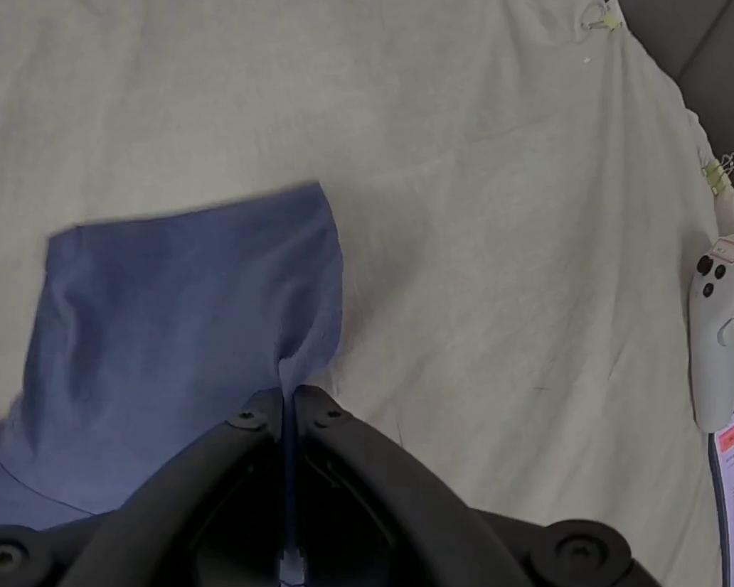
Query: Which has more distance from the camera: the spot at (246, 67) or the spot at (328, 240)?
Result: Probably the spot at (246, 67).
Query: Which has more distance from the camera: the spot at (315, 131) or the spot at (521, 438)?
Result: Probably the spot at (315, 131).
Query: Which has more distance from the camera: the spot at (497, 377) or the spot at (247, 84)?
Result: Probably the spot at (247, 84).
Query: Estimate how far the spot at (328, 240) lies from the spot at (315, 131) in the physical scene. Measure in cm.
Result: The distance is about 8.3 cm.
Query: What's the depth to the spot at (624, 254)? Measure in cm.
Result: About 24.4 cm.
